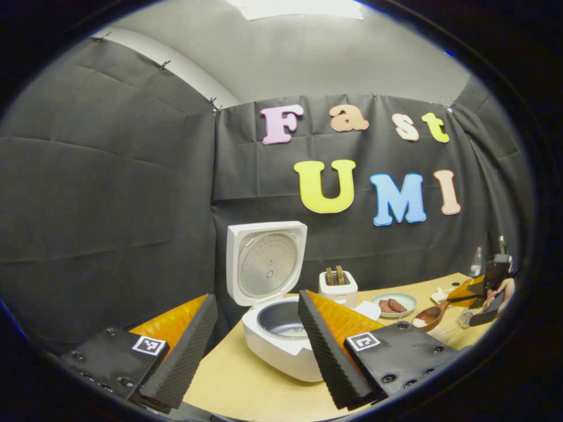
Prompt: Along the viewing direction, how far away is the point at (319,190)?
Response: Estimated at 105.4 cm.

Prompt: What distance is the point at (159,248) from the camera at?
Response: The depth is 72.5 cm.

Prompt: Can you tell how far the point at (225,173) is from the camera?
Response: The point at (225,173) sits about 119.6 cm away.

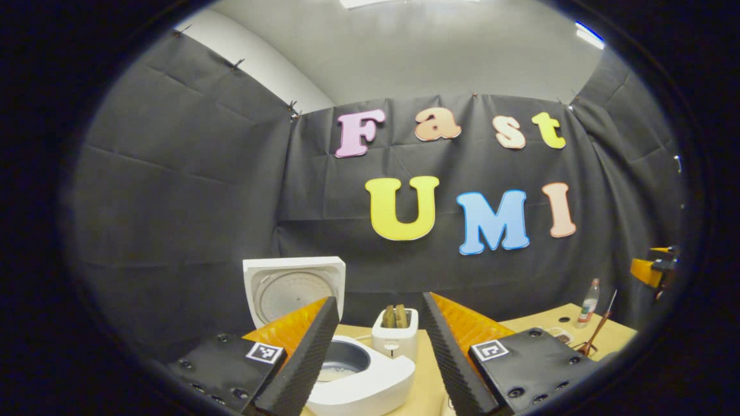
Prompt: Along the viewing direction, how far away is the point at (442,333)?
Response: Estimated at 8.7 cm.

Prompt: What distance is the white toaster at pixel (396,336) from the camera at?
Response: The depth is 47.7 cm.

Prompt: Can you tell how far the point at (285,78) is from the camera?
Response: The point at (285,78) sits about 194.3 cm away.

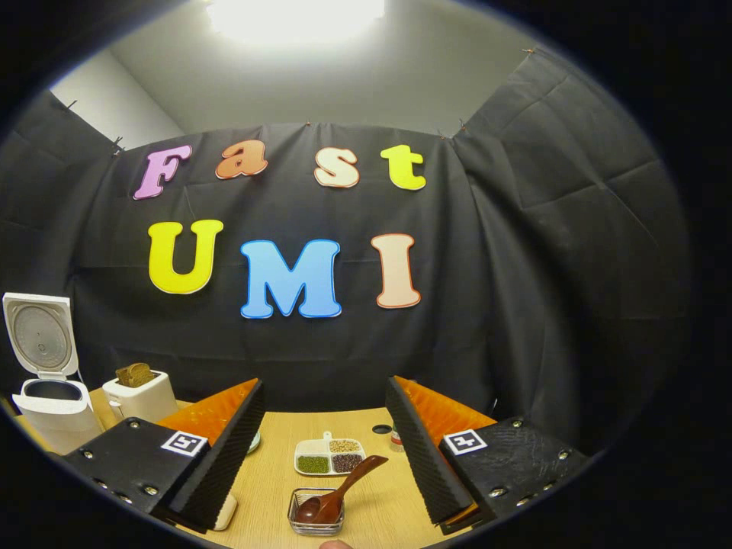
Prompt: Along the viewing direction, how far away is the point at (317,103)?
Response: Estimated at 171.9 cm.

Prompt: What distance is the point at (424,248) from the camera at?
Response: The depth is 92.8 cm.

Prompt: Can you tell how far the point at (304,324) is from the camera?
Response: The point at (304,324) sits about 79.6 cm away.

